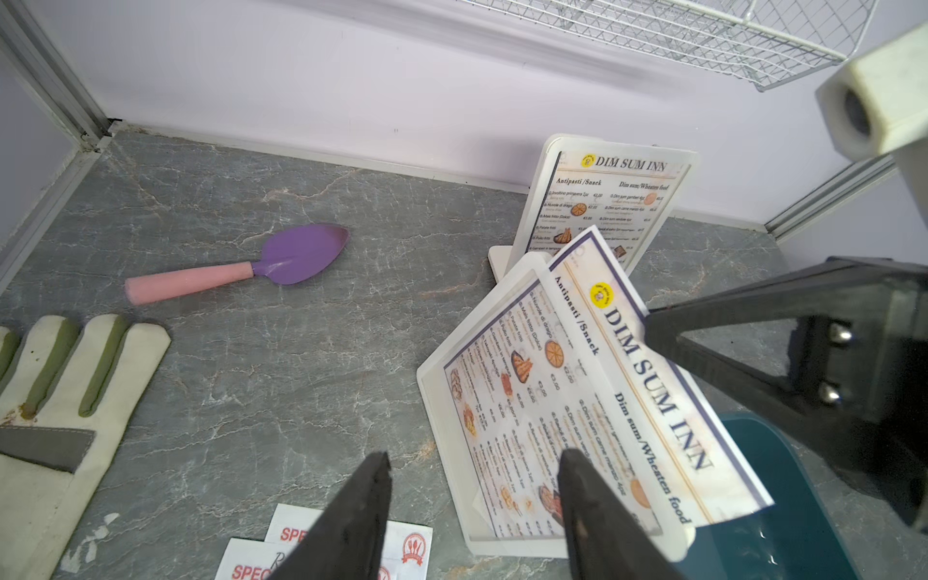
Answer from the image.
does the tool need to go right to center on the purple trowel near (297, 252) no
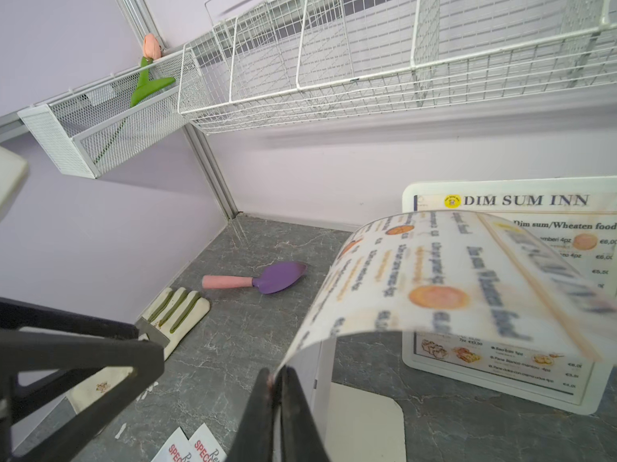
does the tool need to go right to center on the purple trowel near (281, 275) yes
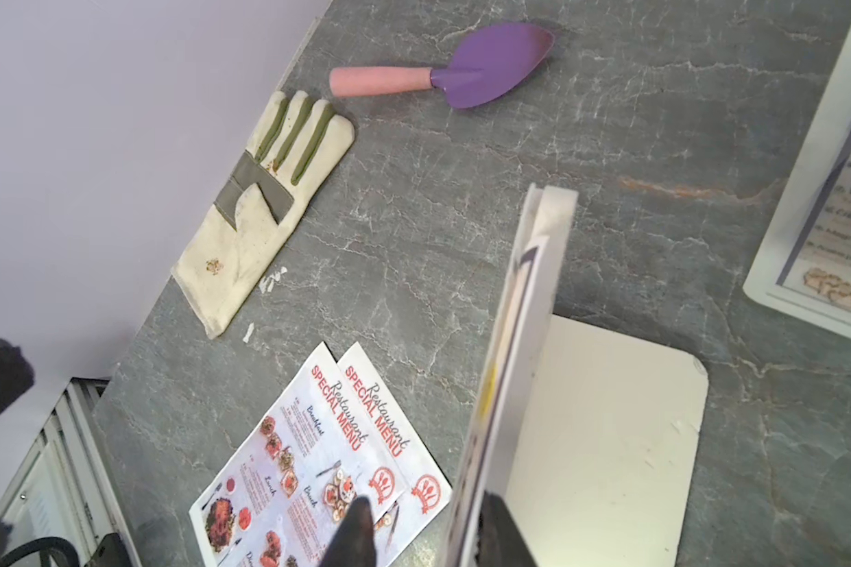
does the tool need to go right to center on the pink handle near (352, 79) no
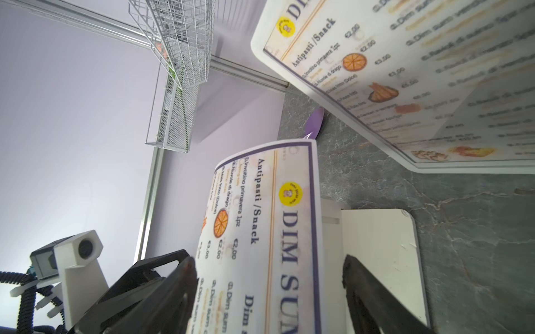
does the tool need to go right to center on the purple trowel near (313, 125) yes
